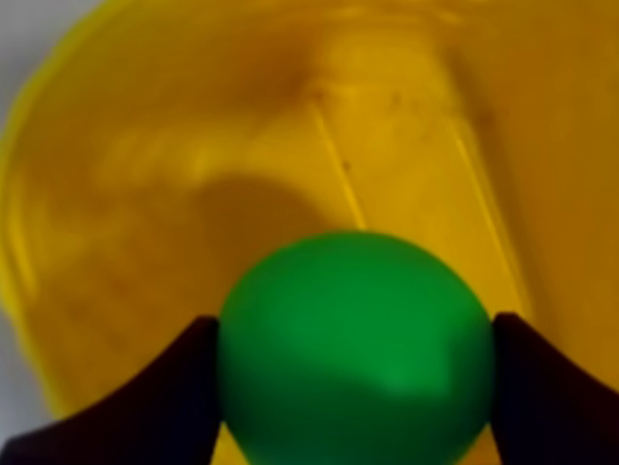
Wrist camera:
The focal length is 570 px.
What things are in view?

A green ball, a yellow container, dark gripper fingers and a bit of grey surface are in view.

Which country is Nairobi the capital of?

Kenya

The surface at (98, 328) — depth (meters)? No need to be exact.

roughly 0.16 meters

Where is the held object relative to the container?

The green ball is held between the gripper's fingers over the yellow container.

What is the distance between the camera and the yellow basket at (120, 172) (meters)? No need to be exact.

roughly 0.18 meters

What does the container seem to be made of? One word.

Plastic

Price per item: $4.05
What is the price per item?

The price per item is $4.05.

